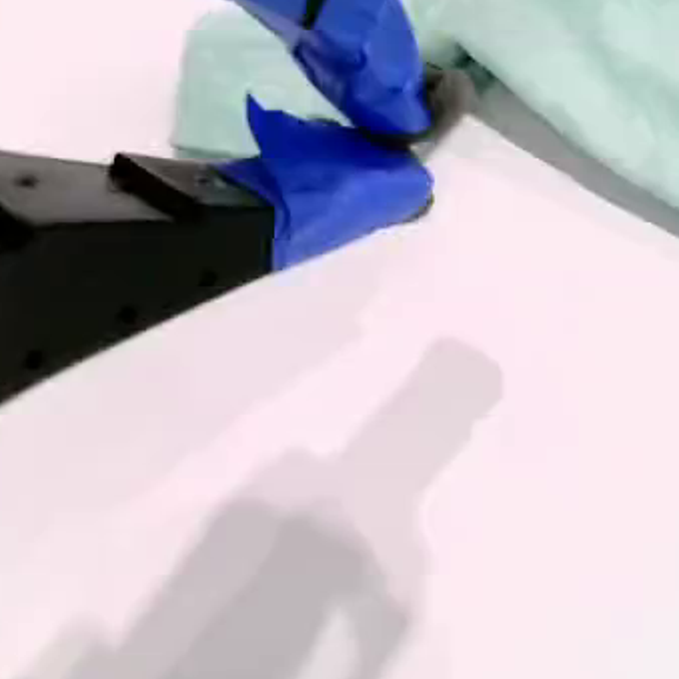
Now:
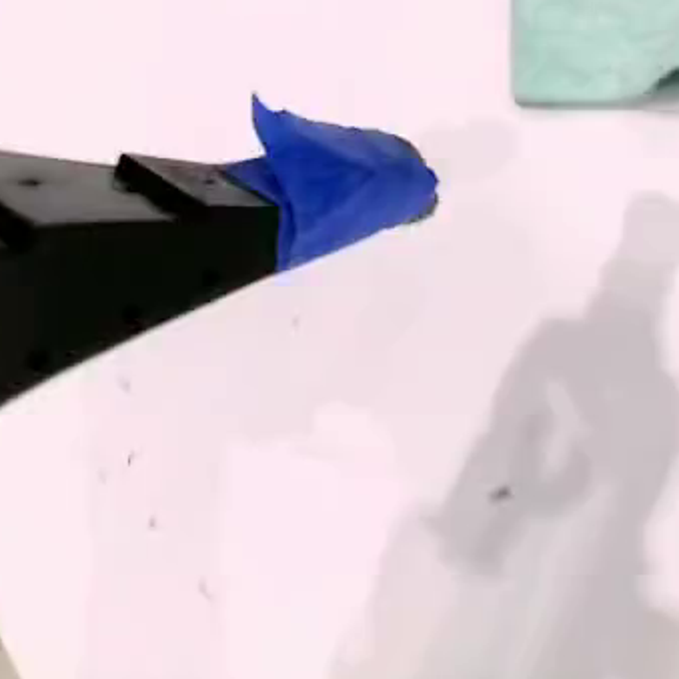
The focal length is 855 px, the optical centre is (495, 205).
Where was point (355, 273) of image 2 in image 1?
[32, 121]
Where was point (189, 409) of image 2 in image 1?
out of view
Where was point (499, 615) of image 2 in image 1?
[50, 393]
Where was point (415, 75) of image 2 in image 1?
out of view
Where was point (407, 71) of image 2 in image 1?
out of view
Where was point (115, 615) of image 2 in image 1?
out of view
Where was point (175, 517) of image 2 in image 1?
out of view
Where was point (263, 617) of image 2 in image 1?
out of view
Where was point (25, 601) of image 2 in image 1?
out of view
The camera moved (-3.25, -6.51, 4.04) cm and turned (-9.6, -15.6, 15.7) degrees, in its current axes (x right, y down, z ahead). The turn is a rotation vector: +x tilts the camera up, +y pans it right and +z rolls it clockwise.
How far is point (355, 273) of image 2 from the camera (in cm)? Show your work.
Same point in image 1: (32, 121)
Lens distortion: too large to triangulate
Depth: about 24.1 cm
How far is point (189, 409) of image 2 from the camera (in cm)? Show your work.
Same point in image 1: out of view, so can't triangulate
Depth: about 26.6 cm
